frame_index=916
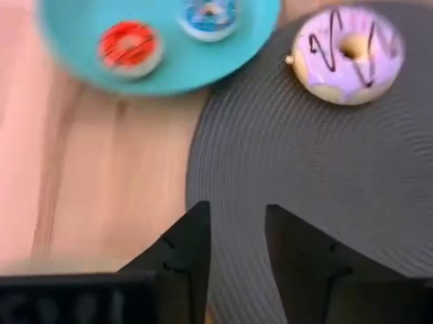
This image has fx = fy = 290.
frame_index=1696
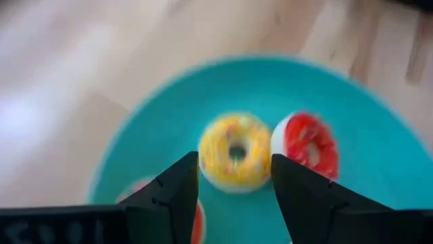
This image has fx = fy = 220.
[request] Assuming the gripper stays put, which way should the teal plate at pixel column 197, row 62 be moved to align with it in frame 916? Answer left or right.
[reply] right
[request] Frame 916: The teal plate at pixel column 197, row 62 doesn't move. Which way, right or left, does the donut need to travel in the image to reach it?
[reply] left
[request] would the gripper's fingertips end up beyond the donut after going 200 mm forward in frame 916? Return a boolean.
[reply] true
